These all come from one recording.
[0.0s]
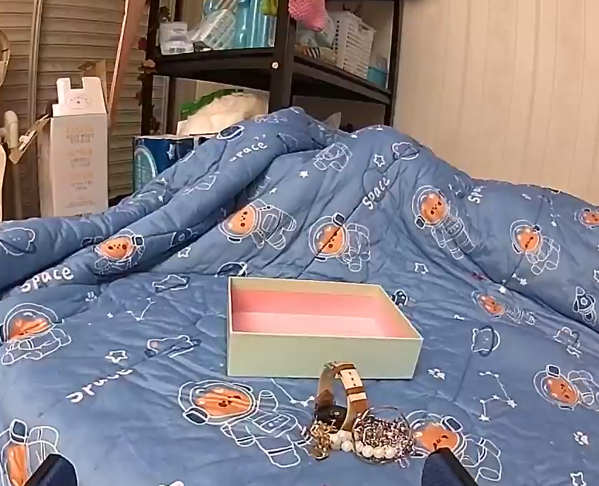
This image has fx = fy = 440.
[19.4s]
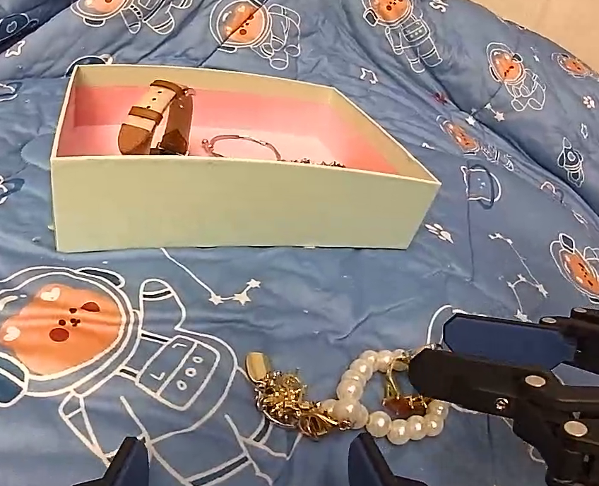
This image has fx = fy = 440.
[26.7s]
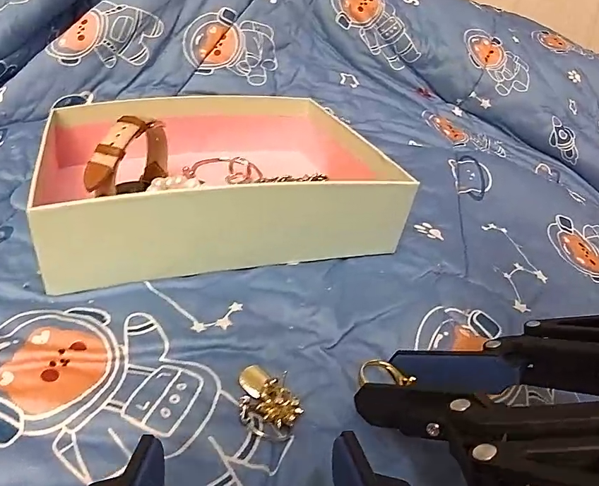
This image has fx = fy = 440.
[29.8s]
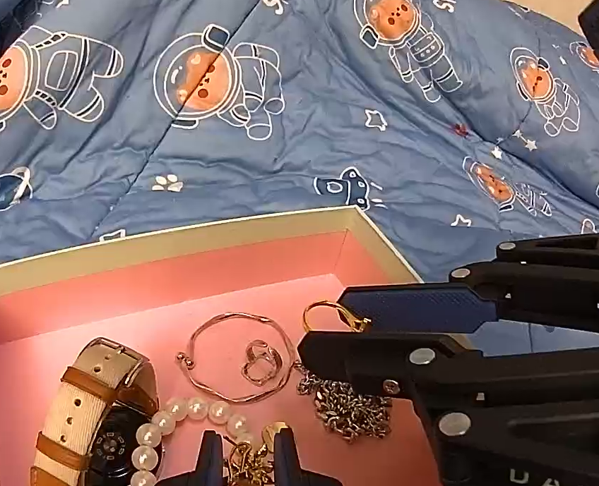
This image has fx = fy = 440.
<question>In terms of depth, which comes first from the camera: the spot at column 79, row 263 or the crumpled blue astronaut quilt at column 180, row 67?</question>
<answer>spot at column 79, row 263</answer>
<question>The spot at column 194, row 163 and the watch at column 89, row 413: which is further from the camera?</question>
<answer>spot at column 194, row 163</answer>
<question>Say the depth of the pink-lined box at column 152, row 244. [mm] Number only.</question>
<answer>182</answer>
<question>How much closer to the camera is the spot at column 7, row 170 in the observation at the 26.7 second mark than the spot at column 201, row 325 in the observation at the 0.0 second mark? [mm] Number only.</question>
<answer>226</answer>
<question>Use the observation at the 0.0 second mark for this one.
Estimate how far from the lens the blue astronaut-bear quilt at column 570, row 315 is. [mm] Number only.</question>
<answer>646</answer>
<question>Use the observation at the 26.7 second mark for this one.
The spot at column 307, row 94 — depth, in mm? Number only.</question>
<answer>472</answer>
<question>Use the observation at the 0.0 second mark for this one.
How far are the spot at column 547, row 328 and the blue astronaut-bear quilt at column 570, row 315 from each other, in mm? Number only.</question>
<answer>67</answer>
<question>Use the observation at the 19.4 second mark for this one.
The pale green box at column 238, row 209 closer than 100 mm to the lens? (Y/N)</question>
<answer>N</answer>
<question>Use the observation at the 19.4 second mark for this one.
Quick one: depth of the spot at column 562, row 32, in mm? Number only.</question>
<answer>1090</answer>
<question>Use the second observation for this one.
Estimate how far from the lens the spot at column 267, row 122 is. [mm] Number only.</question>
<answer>337</answer>
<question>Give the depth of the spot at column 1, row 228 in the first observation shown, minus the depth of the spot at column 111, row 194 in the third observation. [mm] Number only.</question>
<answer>238</answer>
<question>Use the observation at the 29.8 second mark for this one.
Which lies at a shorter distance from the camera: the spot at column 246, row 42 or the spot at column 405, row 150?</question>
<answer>spot at column 246, row 42</answer>
